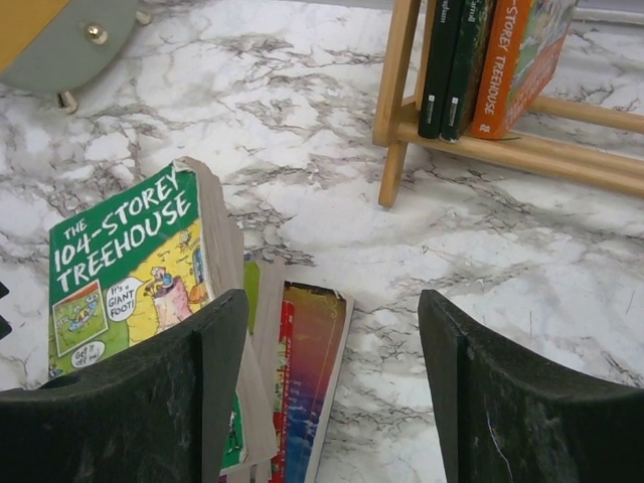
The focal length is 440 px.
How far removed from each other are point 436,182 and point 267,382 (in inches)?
9.55

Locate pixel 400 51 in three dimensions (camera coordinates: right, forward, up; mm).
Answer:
(54, 292, 128)

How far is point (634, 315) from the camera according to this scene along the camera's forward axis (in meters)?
0.342

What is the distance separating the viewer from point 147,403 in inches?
3.04

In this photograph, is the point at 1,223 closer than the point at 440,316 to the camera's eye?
No

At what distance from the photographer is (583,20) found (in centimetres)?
45.9

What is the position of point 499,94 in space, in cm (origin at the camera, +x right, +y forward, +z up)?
(13.0, 31.1, 10.8)

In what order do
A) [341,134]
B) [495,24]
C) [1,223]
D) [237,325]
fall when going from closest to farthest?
1. [237,325]
2. [495,24]
3. [341,134]
4. [1,223]

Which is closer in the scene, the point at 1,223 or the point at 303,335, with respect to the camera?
the point at 303,335

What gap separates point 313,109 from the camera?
1.588ft

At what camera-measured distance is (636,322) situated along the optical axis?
340 millimetres

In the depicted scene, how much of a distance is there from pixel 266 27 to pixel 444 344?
1.751ft

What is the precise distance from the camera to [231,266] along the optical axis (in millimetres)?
284

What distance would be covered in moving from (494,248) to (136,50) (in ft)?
1.648

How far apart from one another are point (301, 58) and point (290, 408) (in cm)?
38.4

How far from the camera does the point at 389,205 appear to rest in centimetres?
41.2

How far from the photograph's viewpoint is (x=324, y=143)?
46.5 centimetres

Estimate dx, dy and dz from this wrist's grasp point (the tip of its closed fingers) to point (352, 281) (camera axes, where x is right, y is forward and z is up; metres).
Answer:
(0.026, 0.254, -0.017)

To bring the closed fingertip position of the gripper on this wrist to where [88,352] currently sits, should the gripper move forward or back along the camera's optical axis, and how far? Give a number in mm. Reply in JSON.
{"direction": "forward", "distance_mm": 129}

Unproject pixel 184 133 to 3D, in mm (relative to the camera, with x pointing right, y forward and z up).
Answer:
(-155, 507, 123)

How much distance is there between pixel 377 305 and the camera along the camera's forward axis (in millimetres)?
390

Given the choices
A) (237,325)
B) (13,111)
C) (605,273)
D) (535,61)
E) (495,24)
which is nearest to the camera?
(237,325)

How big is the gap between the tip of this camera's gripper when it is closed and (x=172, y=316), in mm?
150

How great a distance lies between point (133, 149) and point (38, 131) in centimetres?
13.9

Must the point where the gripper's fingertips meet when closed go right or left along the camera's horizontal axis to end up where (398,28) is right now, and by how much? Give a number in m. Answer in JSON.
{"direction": "right", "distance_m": 0.048}

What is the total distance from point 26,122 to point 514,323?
60.8 cm

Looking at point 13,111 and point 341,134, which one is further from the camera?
point 13,111
